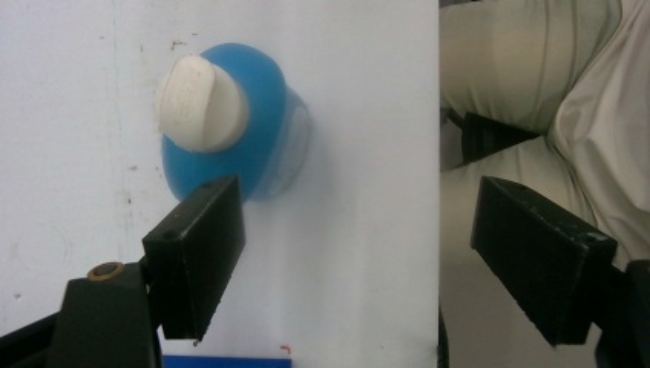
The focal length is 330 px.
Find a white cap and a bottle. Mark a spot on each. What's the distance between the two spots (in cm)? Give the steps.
White cap: pixel (201, 103), depth ≈ 11.7 cm
Bottle: pixel (233, 115), depth ≈ 12.7 cm
Gap across the image ≈ 0.9 cm
Depth gap = 12.7 − 11.7 = 1.0 cm
Distance = √(gap across the image² + depth gap²) = √(0.9² + 1.0²) = 1.3 cm
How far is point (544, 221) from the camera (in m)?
0.07
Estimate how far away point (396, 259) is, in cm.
31.1
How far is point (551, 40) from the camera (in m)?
0.40
